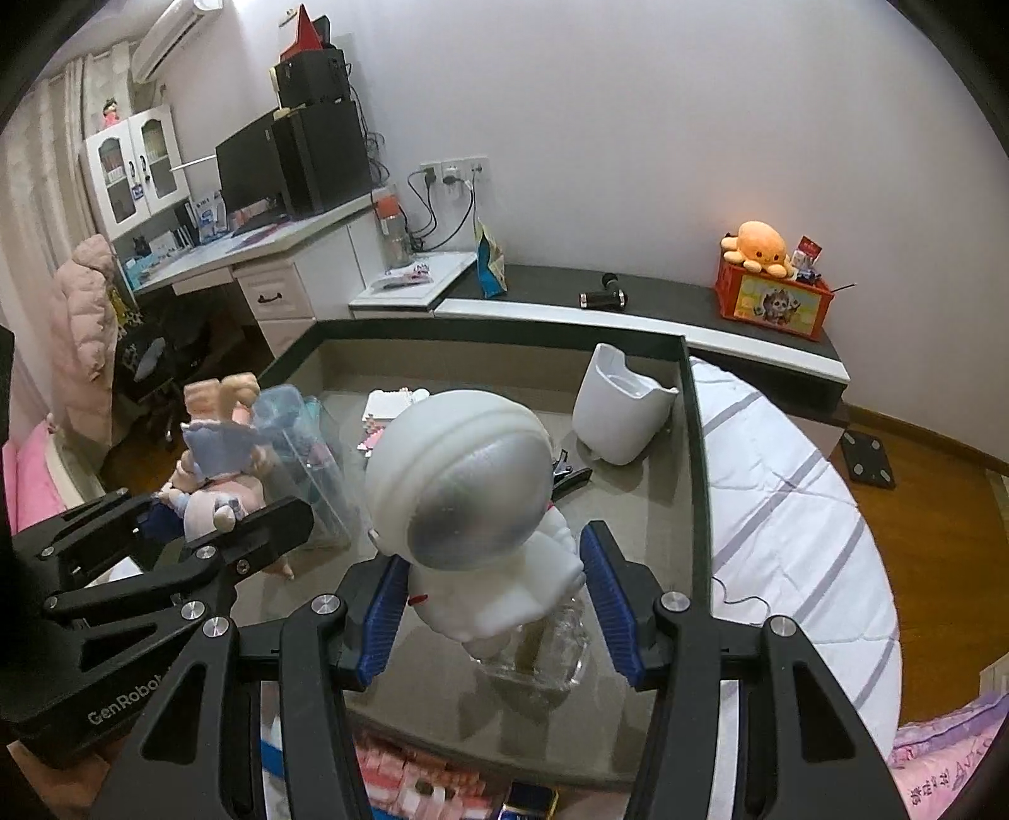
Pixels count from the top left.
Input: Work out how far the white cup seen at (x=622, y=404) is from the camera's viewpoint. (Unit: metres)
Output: Roughly 0.194 m from the viewpoint.
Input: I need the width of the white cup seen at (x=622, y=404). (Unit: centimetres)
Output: Approximately 5.0 cm.
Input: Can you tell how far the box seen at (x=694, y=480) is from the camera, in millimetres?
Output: I'd say 156 mm.
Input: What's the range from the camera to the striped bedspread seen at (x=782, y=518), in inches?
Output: The camera is 7.0 in from the striped bedspread seen at (x=782, y=518).
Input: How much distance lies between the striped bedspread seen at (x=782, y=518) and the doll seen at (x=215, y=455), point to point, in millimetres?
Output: Roughly 284 mm.
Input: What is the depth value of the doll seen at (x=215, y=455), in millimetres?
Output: 122 mm, roughly.
